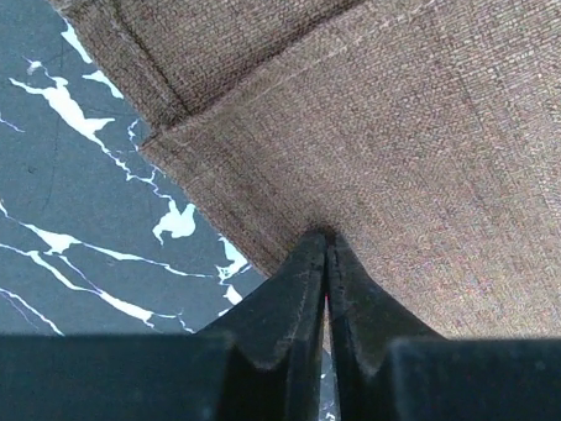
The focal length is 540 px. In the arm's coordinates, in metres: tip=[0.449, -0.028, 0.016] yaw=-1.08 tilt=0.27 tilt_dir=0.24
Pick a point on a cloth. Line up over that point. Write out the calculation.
Cloth: at (514, 73)
Spot straight below the gripper: (324, 240)
Error right in the picture ≈ 0.043 m
Error up in the picture ≈ 0.051 m
Picture right, in the arm's axes = (cos(yaw), sin(yaw)) = (cos(-1.08), sin(-1.08)) = (0.471, -0.882)
Picture up, in the arm's axes = (-sin(yaw), cos(yaw)) = (0.882, 0.471)
Move = error right × picture right + error up × picture up = 0.043 × (0.471, -0.882) + 0.051 × (0.882, 0.471) = (0.065, -0.014) m
New position = tip + move = (0.449, -0.028) + (0.065, -0.014) = (0.514, -0.042) m
Distance to move = √(0.065² + (-0.014)²) = 0.066 m
Lined up before the move (within 0.02 m)? 0.066 ≥ 0.02, so no
